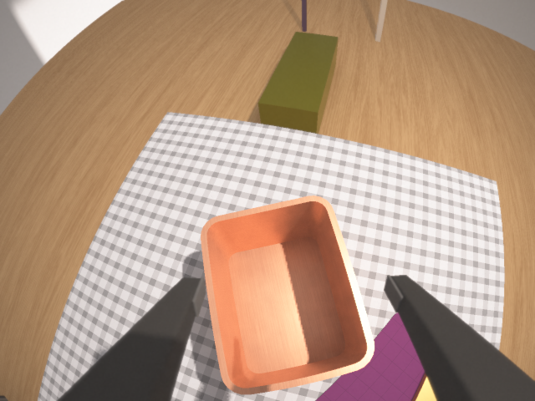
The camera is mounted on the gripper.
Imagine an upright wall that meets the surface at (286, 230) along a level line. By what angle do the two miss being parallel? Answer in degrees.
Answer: ~0 degrees
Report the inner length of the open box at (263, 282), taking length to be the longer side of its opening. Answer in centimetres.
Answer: ~15.7 cm
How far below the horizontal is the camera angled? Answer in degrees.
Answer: ~61 degrees
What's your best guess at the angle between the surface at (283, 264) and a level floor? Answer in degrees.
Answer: ~0 degrees
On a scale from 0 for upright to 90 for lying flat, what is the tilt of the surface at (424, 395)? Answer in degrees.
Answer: ~89 degrees
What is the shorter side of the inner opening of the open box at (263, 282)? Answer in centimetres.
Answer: ~11.9 cm
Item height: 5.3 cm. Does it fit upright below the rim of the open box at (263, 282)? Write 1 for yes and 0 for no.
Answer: 1
